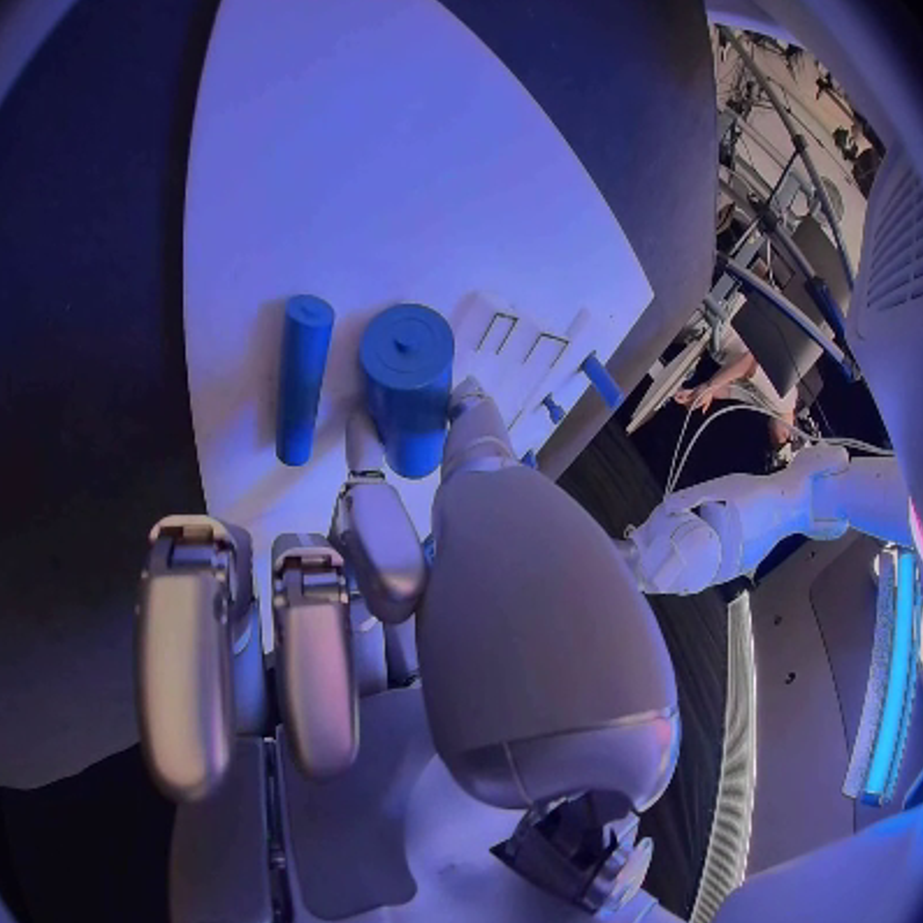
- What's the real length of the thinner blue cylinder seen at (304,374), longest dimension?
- 5.0 cm or so.
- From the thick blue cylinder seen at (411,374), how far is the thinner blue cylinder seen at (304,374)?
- Roughly 3.4 cm.
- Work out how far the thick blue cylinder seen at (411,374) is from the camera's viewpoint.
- The camera is 9.7 cm from the thick blue cylinder seen at (411,374).
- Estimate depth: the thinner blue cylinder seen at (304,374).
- The camera is 8.5 cm from the thinner blue cylinder seen at (304,374).
